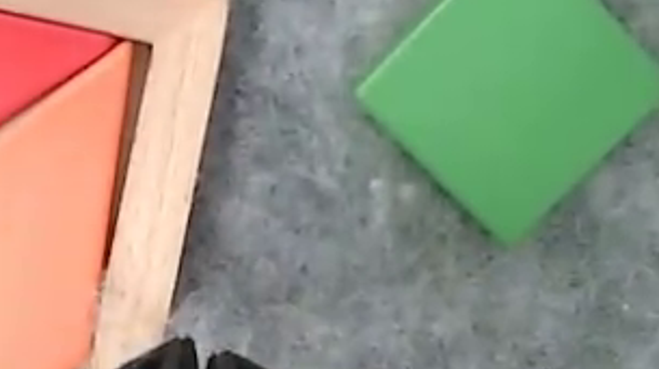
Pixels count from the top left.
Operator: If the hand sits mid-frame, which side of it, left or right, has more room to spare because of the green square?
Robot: left
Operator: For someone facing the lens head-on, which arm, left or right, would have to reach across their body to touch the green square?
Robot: right
